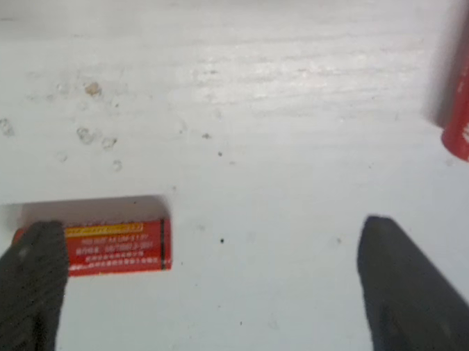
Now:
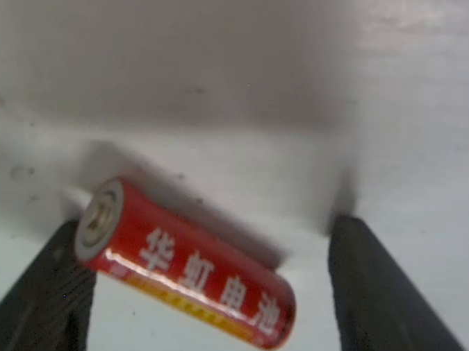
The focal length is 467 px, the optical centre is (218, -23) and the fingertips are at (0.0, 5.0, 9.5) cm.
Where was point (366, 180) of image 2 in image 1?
[326, 130]
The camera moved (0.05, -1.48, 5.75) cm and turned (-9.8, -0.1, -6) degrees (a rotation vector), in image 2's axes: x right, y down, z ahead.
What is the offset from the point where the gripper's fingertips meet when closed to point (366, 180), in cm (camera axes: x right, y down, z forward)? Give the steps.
Match in image 1: (326, 130)
Lens distortion: small
Corrected for the turn = (326, 130) rotated by (9.8, 0.1, 6) degrees = (311, 56)
Disparity in y = 56 − 180 = -124 px
Pixels from centre = 56 − (-23) = 79 px
Depth = (focal length × move down − pixels from centre × move ahead) ÷ disparity = (467 × (-1.48) − 79 × 5.75) ÷ (-124) = (-691.16 − 454.25) ÷ (-124) = -1145.41 ÷ (-124) = 9.2 cm
Right of the camera ≈ 2.9 cm
Down from the camera ≈ 3.7 cm
From the fingertips = (right, down, depth) − fingertips = (2.9, 3.7, 9.2) − (0.0, 5.0, 9.5) = (2.9, -1.3, -0.3) cm
Would the fingertips close on that exact spot? maybe
